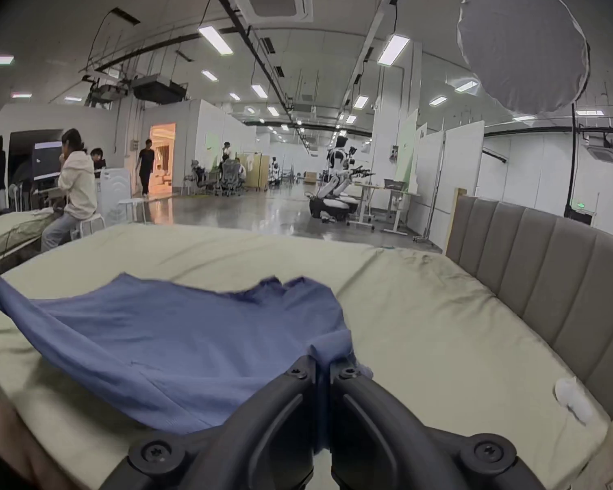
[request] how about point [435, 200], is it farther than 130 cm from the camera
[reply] Yes.
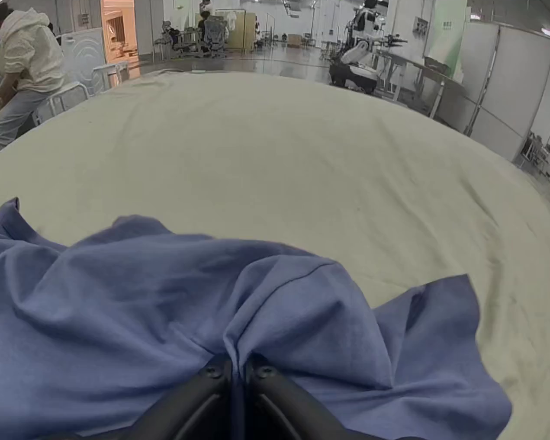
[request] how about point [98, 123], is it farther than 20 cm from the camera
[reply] Yes.
